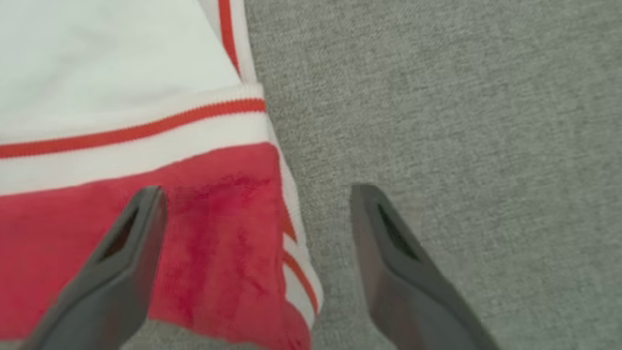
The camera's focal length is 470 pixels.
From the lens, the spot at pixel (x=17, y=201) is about 12 cm away.
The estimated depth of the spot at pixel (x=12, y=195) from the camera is 12 cm.
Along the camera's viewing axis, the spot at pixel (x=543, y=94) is 14 cm out.
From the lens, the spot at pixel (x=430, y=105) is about 13 cm away.
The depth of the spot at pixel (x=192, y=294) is 12 cm.
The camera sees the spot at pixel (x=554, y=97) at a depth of 14 cm.
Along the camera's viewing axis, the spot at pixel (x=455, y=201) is 13 cm out.
